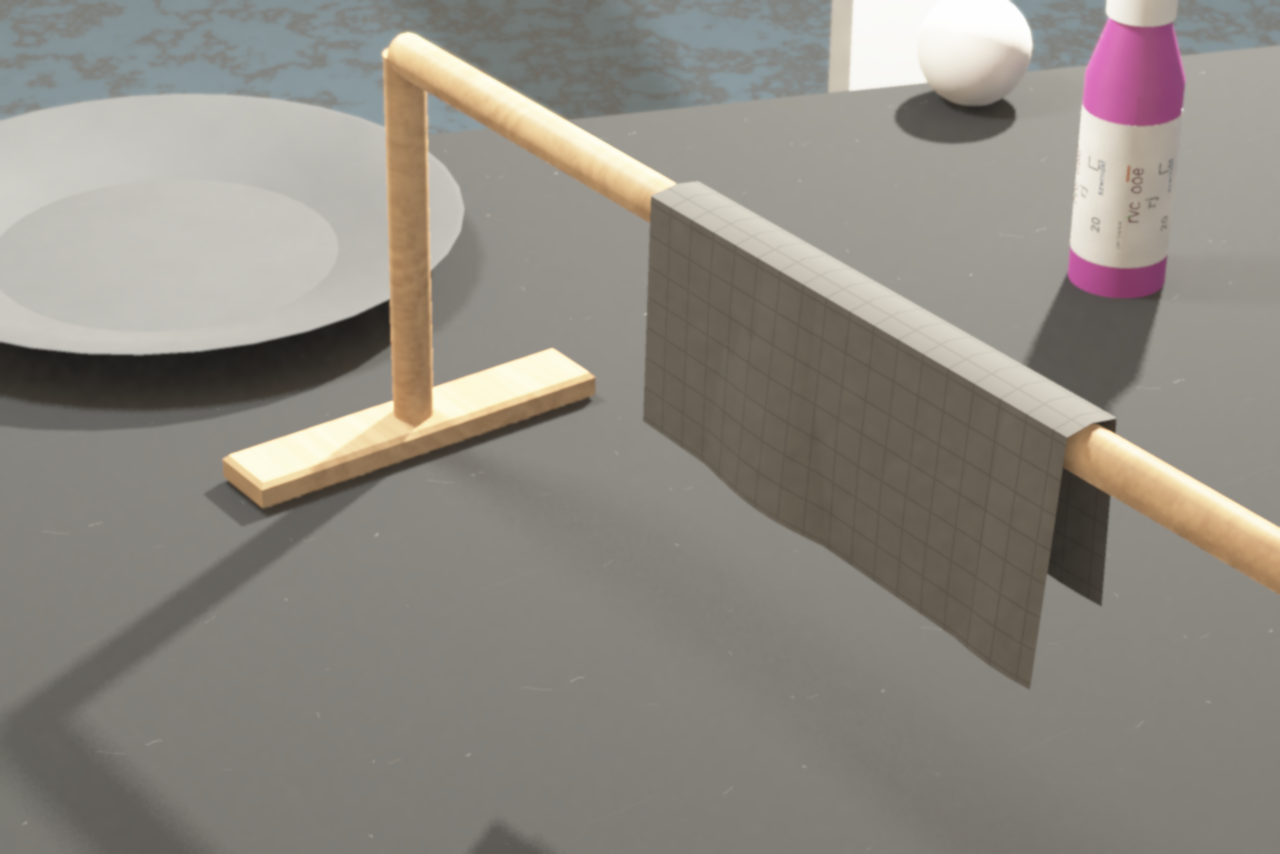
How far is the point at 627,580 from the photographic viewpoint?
120.7 centimetres

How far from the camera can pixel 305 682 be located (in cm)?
114.4

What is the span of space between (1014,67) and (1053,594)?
44.4 cm

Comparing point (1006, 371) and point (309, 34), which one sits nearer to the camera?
point (1006, 371)

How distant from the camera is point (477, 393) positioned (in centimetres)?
130.9

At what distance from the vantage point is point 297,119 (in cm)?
152.8

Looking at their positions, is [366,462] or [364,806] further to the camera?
[366,462]

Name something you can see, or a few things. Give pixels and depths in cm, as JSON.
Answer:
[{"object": "plate", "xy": [195, 222], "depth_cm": 146.5}, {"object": "ball", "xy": [974, 50], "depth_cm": 156.6}]

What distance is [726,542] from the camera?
48.50 inches

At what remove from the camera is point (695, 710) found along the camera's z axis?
3.713ft

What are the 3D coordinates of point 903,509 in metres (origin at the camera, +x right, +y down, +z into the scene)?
(0.084, 0.026, 1.017)

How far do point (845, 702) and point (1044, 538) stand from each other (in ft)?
0.626

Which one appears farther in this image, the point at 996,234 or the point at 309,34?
the point at 309,34

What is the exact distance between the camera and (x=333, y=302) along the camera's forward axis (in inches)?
54.24

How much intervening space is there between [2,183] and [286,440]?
286 mm

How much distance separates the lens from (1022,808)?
108.3 centimetres

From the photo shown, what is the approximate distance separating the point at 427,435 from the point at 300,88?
2503mm

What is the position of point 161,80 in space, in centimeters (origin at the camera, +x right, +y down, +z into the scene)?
(-56.1, -40.6, 375.0)
